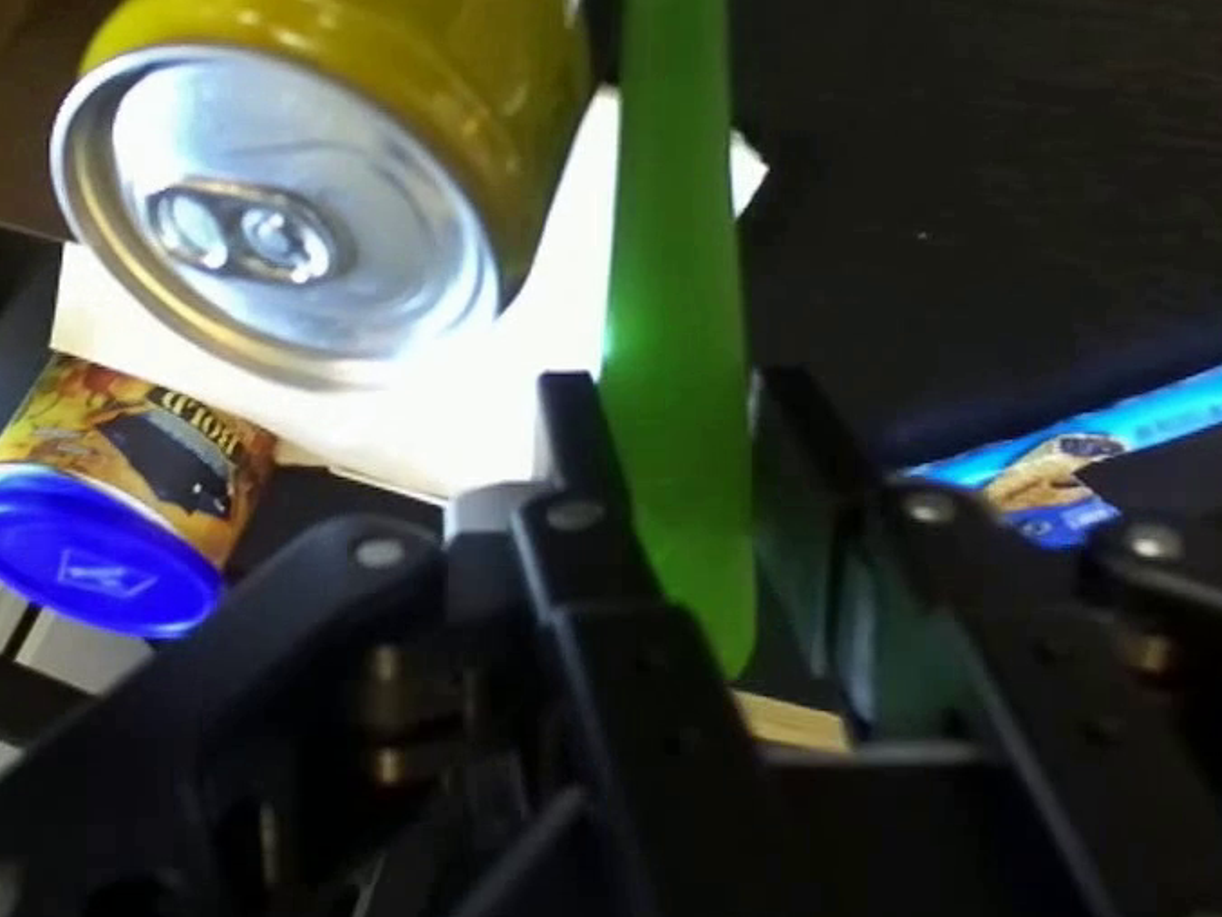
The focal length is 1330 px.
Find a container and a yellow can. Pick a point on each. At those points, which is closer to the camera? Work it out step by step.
Container: pixel (109, 500), depth ≈ 38.6 cm
Yellow can: pixel (326, 105), depth ≈ 13.5 cm
Comparison: 13.5 < 38.6
Closer: yellow can
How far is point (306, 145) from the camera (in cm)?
14.0
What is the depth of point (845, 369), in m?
0.346
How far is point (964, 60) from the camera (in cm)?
27.0
